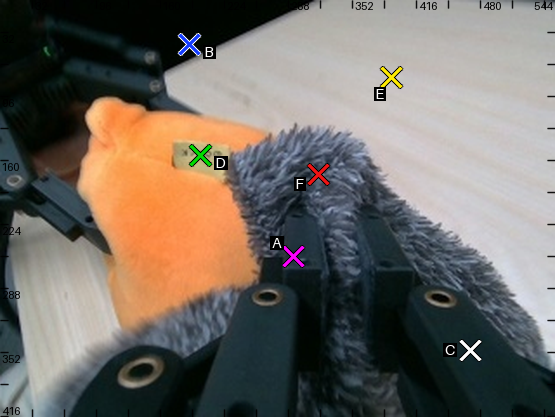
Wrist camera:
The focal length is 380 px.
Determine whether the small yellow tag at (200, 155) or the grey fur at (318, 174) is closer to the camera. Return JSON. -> {"value": "grey fur"}
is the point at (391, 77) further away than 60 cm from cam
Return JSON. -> {"value": false}
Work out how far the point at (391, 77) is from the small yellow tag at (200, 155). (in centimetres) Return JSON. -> {"value_cm": 31.9}
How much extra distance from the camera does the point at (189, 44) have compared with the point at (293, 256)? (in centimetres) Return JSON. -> {"value_cm": 63.9}
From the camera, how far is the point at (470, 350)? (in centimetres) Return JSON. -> {"value_cm": 5.3}
